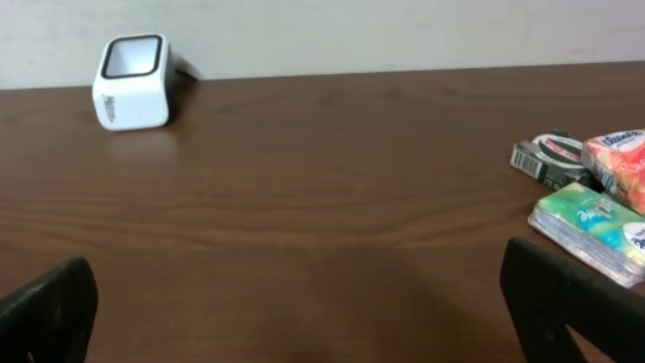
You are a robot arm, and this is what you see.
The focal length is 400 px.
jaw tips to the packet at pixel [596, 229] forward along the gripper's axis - 15 cm
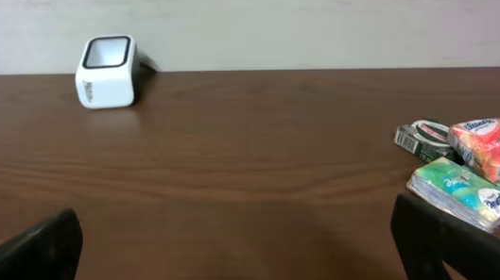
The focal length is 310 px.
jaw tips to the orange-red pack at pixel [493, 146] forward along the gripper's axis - 19 cm
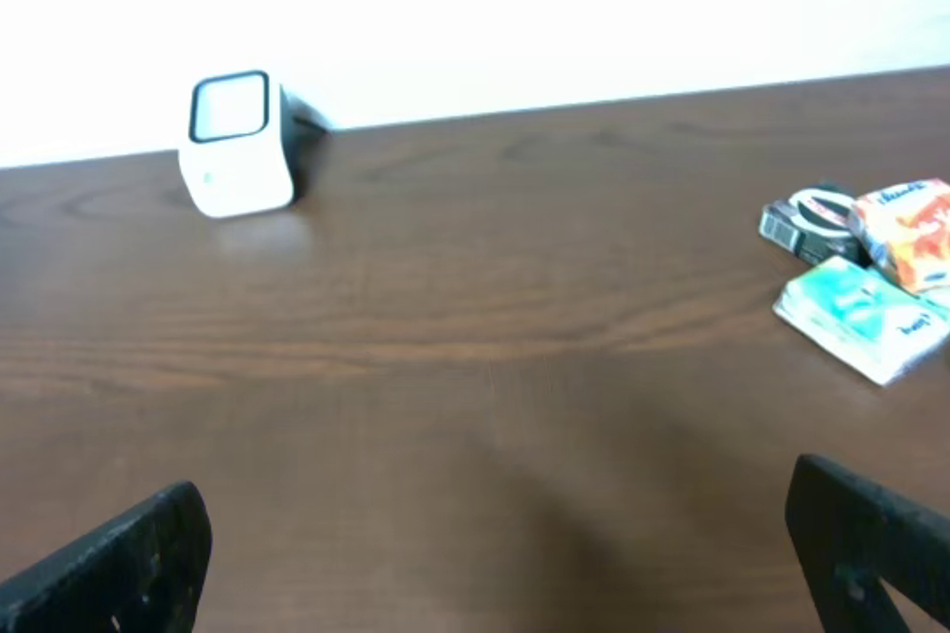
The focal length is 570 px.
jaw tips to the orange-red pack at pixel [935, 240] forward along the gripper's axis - 24 cm
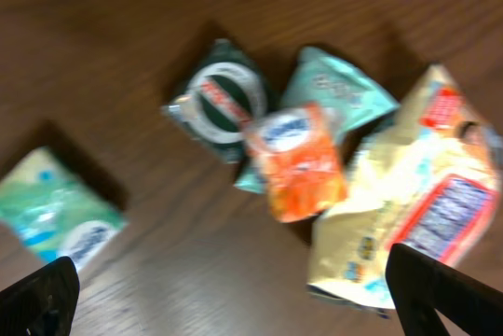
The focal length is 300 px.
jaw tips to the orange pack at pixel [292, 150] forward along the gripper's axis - 11 cm
